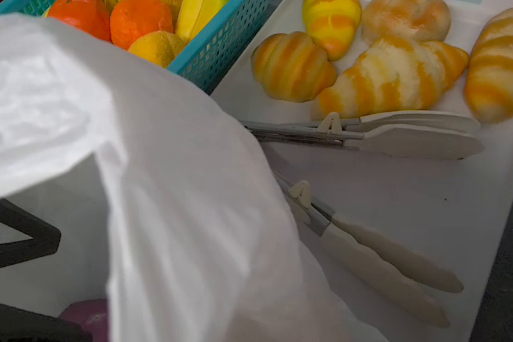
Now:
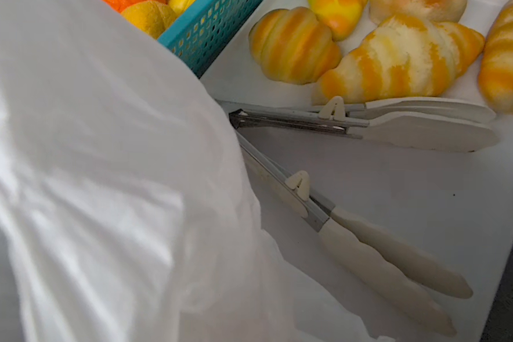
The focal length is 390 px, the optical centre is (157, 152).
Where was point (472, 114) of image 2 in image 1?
[458, 125]
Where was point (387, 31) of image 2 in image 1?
[377, 51]
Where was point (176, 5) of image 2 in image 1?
[183, 34]
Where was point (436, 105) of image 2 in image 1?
[425, 117]
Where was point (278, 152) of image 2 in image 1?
[281, 164]
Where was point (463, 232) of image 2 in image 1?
[455, 233]
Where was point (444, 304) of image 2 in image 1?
[439, 299]
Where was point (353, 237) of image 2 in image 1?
[352, 239]
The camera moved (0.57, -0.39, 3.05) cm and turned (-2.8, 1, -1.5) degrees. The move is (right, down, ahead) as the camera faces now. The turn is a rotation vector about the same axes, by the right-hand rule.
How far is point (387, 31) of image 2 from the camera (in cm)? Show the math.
In image 1: (377, 51)
Lens distortion: small, but non-square pixels can throw off triangulation
Depth by eye: about 34.2 cm
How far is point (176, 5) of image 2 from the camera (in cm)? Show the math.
In image 1: (183, 34)
Lens distortion: small, but non-square pixels can throw off triangulation
Depth by eye: about 40.0 cm
